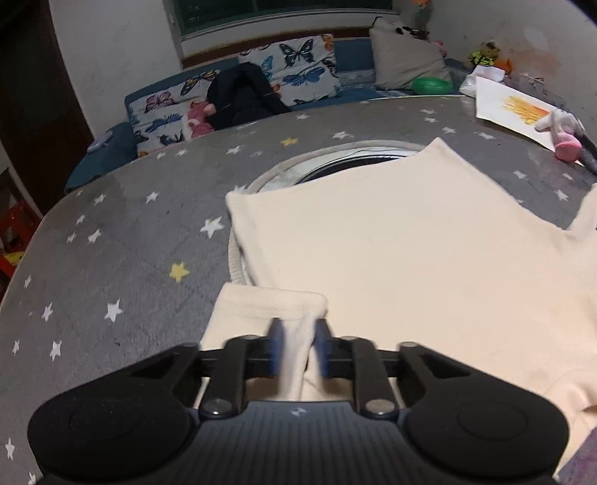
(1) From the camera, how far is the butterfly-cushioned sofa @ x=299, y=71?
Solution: ~137.3 centimetres
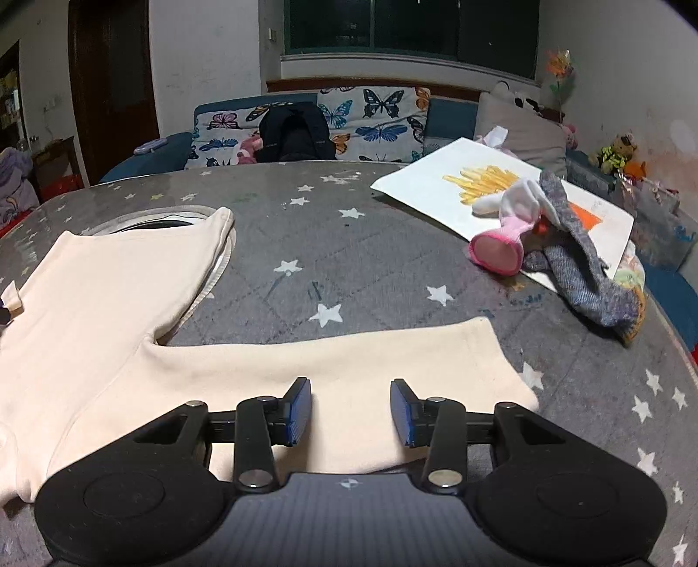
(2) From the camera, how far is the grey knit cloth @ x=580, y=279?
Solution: ~22.1 centimetres
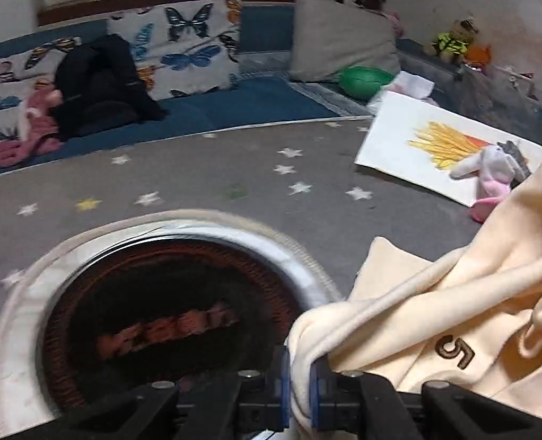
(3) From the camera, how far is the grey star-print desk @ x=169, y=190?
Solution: ~45.3 centimetres
